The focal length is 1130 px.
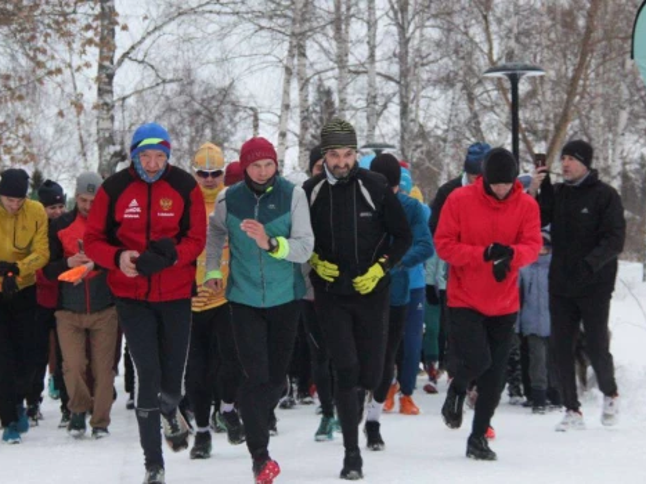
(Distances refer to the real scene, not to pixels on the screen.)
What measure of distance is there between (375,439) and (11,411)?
2811 mm

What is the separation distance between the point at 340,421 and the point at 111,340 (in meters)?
2.58

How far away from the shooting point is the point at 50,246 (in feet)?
29.2

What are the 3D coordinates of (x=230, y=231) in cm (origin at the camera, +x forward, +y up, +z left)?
(681, 6, 56)

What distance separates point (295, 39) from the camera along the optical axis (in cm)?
2373

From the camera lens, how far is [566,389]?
8.58 meters

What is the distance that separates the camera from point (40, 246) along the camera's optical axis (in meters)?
8.82

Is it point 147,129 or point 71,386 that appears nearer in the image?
point 147,129

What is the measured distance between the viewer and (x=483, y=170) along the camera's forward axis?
739cm

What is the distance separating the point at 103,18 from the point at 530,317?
11040mm

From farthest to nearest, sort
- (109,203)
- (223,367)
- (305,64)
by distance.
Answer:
(305,64)
(223,367)
(109,203)

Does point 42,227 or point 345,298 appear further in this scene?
point 42,227

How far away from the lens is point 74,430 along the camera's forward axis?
8637 millimetres

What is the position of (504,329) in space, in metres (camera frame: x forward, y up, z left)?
(7.40, -0.57, -1.18)

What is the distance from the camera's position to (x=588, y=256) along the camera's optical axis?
26.6 feet

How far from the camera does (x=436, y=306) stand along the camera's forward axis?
11454 millimetres

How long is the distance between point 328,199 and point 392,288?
60.8 inches

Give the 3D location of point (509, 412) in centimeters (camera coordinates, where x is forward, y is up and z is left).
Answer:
(979, -148, -161)

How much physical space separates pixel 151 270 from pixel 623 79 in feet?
86.1

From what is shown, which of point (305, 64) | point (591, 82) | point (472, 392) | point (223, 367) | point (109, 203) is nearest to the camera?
point (109, 203)

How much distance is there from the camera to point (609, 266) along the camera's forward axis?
832 centimetres

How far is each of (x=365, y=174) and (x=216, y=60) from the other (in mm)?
19007

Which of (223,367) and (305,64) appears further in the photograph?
(305,64)
